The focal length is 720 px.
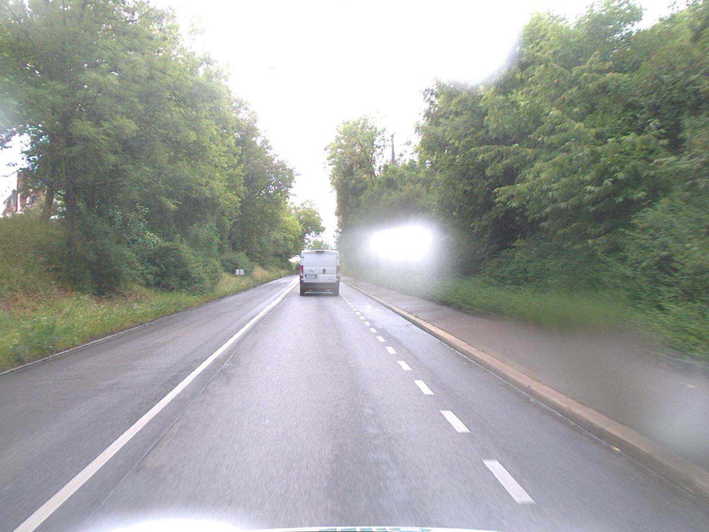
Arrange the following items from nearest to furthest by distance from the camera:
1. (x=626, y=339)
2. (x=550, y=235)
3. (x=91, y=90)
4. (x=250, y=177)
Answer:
1. (x=626, y=339)
2. (x=550, y=235)
3. (x=91, y=90)
4. (x=250, y=177)

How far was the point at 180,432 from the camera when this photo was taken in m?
6.64

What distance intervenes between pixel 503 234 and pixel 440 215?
91.0 inches

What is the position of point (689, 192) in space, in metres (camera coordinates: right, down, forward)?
(5.35, -1.12, 11.53)

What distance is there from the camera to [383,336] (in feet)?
49.9

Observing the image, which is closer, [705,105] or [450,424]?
[450,424]

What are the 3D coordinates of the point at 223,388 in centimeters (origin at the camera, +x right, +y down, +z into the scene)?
(-160, 143, 878)

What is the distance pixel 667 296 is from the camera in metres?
10.7

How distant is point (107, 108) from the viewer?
752 inches

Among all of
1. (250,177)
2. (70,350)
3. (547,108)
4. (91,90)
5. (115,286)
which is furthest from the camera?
(250,177)

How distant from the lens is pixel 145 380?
9.89m

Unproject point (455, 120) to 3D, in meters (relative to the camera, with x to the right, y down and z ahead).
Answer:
(2.66, -3.65, 18.85)

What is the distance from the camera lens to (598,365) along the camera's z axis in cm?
955

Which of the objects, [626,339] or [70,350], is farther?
[70,350]

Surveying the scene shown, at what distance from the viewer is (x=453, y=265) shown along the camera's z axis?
29.6 metres

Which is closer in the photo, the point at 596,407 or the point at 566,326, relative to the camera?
the point at 596,407

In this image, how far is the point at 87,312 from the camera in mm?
17594

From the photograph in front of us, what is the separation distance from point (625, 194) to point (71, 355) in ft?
34.5

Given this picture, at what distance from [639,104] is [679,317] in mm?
5704

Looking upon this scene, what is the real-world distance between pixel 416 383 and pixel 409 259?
24899 mm

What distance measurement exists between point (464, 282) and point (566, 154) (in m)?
10.3

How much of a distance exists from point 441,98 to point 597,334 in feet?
30.9

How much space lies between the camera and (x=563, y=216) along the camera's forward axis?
14.6 metres
